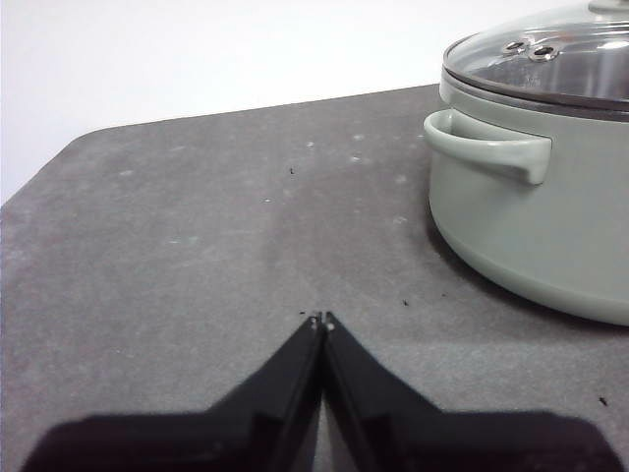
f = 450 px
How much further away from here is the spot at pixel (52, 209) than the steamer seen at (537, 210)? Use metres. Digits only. 0.251
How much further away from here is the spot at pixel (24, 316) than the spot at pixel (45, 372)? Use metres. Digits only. 0.050
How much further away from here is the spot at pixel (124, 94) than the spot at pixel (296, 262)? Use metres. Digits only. 0.352
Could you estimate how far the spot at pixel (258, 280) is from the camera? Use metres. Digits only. 0.345
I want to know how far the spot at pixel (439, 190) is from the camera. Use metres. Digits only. 0.316
